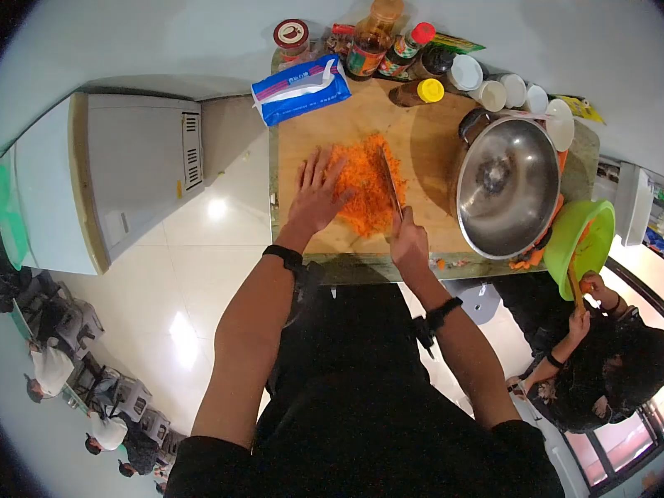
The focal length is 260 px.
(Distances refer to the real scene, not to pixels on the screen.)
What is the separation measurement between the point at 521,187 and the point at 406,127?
0.366 metres

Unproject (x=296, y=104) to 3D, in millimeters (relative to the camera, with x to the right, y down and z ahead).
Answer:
(-67, -258, 401)

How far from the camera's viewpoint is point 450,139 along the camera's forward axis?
0.509 m

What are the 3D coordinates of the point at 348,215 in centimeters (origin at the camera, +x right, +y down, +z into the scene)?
(3.6, -7.3, 55.8)

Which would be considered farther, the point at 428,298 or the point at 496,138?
the point at 496,138

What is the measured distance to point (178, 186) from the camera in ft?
3.184

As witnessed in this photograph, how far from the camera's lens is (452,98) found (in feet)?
1.535

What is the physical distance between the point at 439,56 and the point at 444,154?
0.232m

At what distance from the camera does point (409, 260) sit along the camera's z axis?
487 mm

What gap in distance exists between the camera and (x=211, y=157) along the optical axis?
1195mm

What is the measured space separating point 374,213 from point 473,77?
0.392 meters

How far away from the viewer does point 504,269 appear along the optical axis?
731mm

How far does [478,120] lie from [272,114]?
1.292 feet

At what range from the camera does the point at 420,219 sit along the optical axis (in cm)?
62.4

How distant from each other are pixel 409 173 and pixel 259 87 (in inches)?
14.81

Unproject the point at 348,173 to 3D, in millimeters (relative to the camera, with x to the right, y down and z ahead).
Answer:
(34, -157, 514)

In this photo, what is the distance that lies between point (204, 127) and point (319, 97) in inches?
40.60

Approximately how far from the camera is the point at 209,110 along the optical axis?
1056 millimetres

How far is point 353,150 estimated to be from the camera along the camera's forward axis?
0.512 metres
